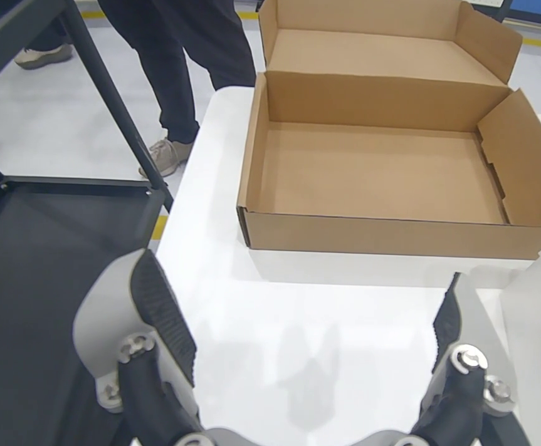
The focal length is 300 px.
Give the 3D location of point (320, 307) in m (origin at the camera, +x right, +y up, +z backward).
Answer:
(0.046, -0.078, -0.268)

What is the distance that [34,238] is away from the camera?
0.581 metres

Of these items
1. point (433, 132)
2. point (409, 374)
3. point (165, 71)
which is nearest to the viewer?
point (409, 374)

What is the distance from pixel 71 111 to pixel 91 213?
104.9 centimetres

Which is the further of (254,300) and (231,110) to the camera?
(231,110)

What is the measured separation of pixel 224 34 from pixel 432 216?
0.659 metres

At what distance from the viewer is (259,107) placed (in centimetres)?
32.4

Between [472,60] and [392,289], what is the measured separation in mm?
377

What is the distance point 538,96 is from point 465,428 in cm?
203.2

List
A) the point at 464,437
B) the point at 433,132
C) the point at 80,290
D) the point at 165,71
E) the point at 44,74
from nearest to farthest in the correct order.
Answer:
1. the point at 464,437
2. the point at 433,132
3. the point at 80,290
4. the point at 165,71
5. the point at 44,74

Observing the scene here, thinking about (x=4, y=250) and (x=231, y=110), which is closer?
(x=231, y=110)

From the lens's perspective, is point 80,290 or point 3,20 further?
point 80,290

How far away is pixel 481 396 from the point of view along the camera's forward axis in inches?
2.49

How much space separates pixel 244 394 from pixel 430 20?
600 mm

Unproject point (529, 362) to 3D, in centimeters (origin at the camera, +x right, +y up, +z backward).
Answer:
(20.8, -11.0, -20.8)

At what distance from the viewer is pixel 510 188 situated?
0.330 metres

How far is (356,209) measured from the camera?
1.098 ft

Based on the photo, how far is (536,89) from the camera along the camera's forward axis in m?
1.481

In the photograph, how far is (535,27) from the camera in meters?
1.887

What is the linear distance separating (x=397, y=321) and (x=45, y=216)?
26.49 inches

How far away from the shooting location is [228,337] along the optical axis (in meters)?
0.256

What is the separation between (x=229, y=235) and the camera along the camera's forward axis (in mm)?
315

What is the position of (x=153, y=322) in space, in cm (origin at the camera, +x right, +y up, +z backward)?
(-3.6, -3.0, -9.0)
